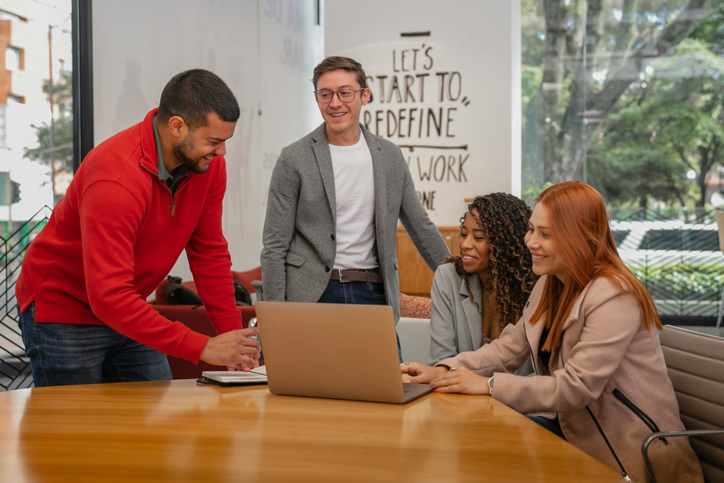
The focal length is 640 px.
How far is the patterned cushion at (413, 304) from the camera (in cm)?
311.7
